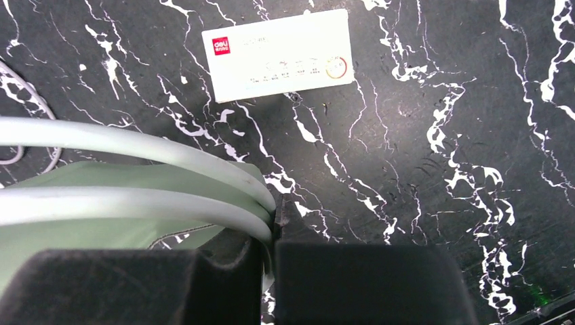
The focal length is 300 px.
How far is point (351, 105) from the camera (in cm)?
27.4
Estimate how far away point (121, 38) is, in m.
0.254
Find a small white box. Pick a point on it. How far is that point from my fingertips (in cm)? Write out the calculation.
Where the fingertips would meet: at (272, 200), depth ≈ 14.9 cm
Small white box: at (286, 54), depth ≈ 22.8 cm
Forward = object depth - fingertip depth = 22.8 - 14.9 = 7.9 cm
Right of the fingertips ≈ 0.7 cm
Down from the fingertips ≈ -10.4 cm
Total distance = sqrt(forward^2 + right^2 + down^2) = sqrt(7.9^2 + 0.7^2 + (-10.4)^2) = 13.1 cm
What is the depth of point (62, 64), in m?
0.260
